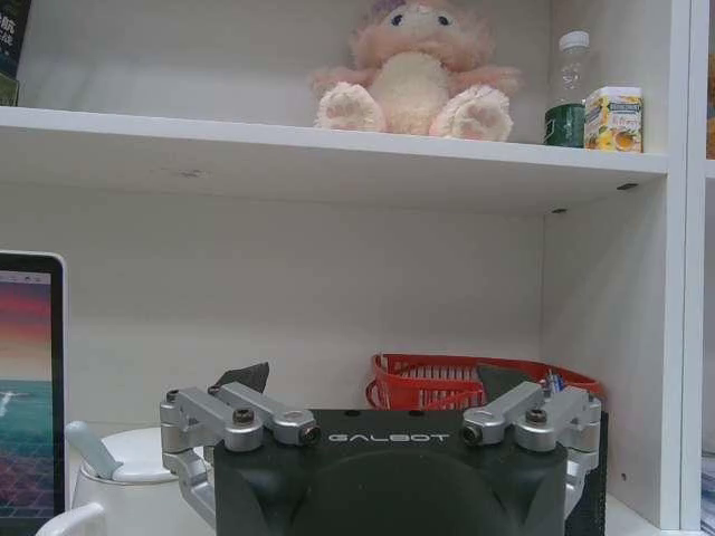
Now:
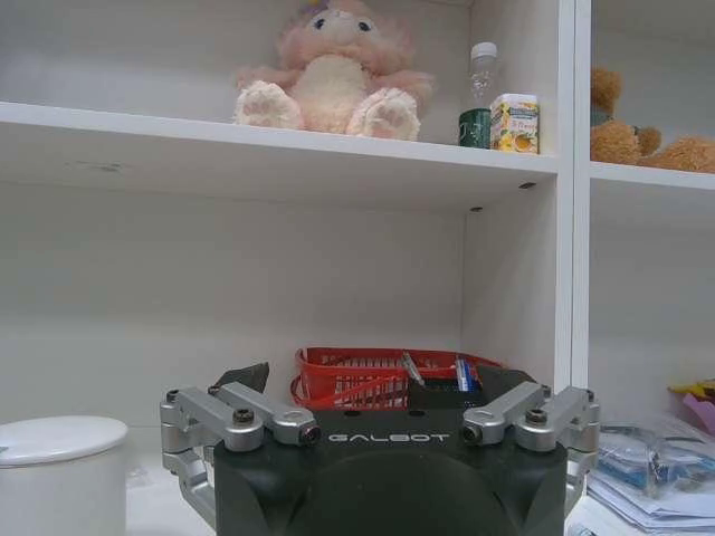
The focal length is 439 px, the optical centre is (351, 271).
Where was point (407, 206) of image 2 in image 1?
[484, 208]
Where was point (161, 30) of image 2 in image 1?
[234, 34]
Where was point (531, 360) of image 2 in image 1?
[631, 372]
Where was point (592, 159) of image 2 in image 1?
[708, 156]
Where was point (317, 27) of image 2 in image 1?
[395, 23]
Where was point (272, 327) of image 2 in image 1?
[343, 332]
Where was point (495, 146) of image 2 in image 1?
[591, 145]
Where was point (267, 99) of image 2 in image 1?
[352, 102]
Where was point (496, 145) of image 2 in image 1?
[592, 144]
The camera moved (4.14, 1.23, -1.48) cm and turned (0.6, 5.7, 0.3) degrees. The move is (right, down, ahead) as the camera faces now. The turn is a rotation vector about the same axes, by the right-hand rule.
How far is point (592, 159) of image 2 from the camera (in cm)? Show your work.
Same point in image 1: (708, 156)
Lens distortion: small
Corrected for the turn = (708, 156) rotated by (-0.6, -5.7, -0.3) degrees = (639, 167)
Shift in x = 639 - 592 = 47 px
Pixels from centre = 639 - 351 = 288 px
Depth = (focal length * move right - pixels from centre * move ahead) / shift = (439 * 4.14 - 288 * (-1.48)) / 47 = (1817.46 - (-426.24)) / 47 = 2243.7 / 47 = 47.7 cm
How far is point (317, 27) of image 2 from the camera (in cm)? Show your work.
Same point in image 1: (395, 23)
Lens distortion: small
Corrected for the turn = (395, 23) rotated by (-0.6, -5.7, -0.3) degrees = (350, 30)
Shift in x = 350 - 317 = 33 px
Pixels from centre = 350 - 351 = -1 px
Depth = (focal length * move right - pixels from centre * move ahead) / shift = (439 * 4.14 - (-1) * (-1.48)) / 33 = (1817.46 - 1.48) / 33 = 1815.98 / 33 = 55.0 cm
